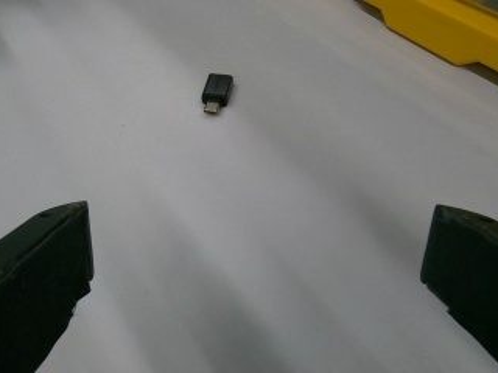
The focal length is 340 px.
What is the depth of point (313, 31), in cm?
22.1
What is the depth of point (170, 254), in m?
0.152
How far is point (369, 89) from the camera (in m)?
0.192
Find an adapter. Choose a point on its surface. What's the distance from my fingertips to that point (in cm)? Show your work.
Where the fingertips would meet: at (249, 206), depth: about 11.2 cm
Adapter: at (216, 89), depth: about 18.9 cm
Ahead = object depth - fingertip depth = 18.9 - 11.2 = 7.7 cm
Right of the fingertips: about -1.2 cm
Down from the fingertips: about -6.1 cm
Straight-line distance = sqrt(ahead^2 + right^2 + down^2) = sqrt(7.7^2 + (-1.2)^2 + (-6.1)^2) = 9.9 cm
